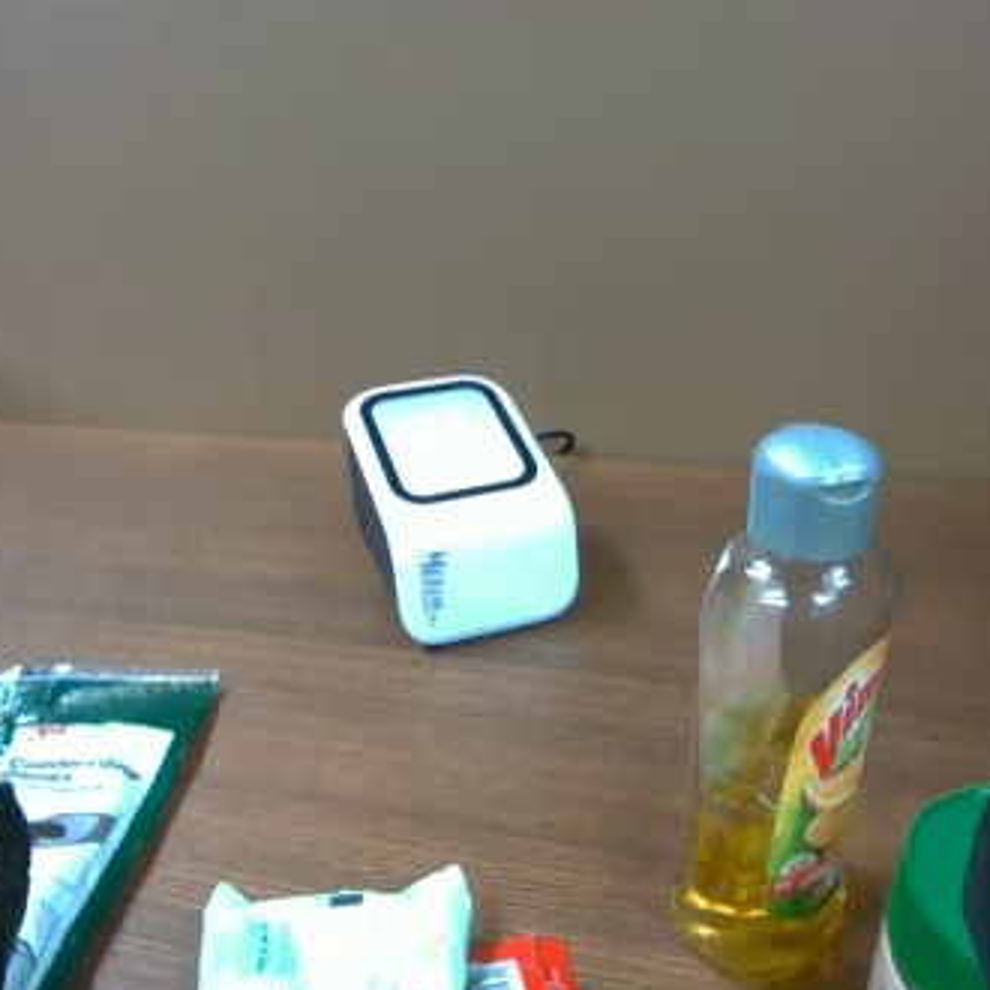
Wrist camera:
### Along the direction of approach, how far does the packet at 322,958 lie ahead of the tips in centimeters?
12.0 cm

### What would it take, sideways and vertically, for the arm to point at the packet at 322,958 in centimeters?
Left 5.0 cm / down 16.2 cm

